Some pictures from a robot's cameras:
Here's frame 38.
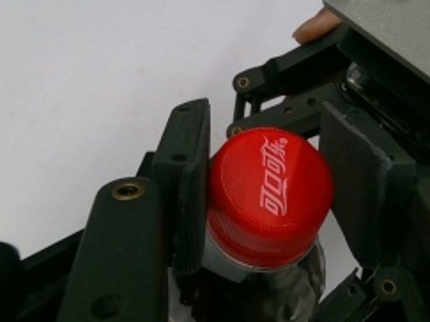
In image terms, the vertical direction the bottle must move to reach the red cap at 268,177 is up.
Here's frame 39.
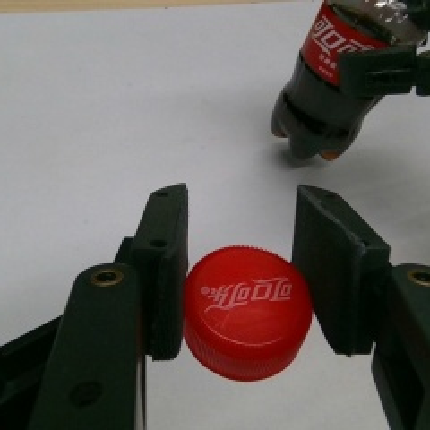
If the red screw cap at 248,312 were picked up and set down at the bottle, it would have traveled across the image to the right.
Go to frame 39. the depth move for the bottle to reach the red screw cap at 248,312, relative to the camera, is closer
